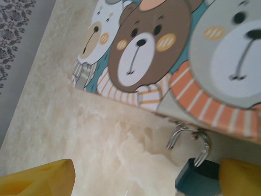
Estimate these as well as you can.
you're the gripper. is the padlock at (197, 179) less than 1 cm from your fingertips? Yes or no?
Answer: No
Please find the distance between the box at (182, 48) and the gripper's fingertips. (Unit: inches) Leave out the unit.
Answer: 2.4
